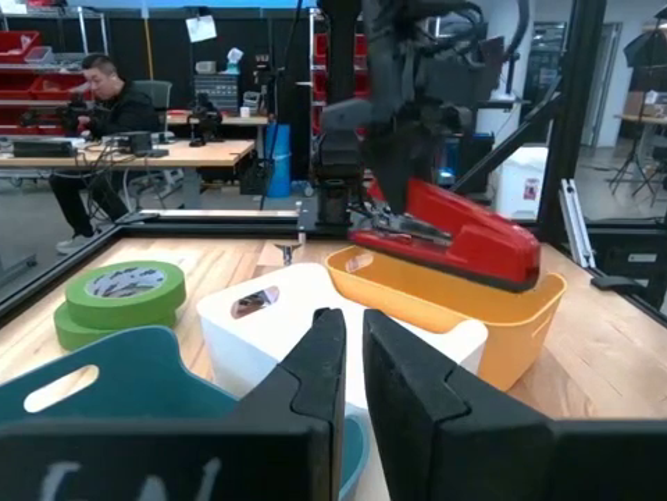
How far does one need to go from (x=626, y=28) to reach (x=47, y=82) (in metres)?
5.159

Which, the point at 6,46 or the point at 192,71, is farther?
the point at 192,71

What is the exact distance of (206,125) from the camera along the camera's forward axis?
2.529m

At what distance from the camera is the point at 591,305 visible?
55.4cm

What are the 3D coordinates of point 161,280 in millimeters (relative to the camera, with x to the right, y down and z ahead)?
(-184, 32, 474)

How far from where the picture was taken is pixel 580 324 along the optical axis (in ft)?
1.665

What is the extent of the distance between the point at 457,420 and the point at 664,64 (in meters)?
4.895

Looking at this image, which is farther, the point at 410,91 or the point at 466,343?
the point at 410,91

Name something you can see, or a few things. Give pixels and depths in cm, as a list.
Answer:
- desk [61,160]: 195.8 cm

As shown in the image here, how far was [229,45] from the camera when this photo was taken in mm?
4555

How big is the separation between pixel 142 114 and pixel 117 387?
282.9 cm

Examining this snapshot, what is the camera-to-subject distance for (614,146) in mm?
4302

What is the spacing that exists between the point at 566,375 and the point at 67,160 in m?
2.154

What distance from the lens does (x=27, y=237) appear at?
10.566 ft

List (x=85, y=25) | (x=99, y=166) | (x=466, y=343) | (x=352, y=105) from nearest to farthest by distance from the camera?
(x=466, y=343) → (x=352, y=105) → (x=99, y=166) → (x=85, y=25)

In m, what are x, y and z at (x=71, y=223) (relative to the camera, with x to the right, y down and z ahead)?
(-1.798, -0.186, 2.997)

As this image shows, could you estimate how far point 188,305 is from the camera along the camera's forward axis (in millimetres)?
530

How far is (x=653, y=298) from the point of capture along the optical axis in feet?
2.607
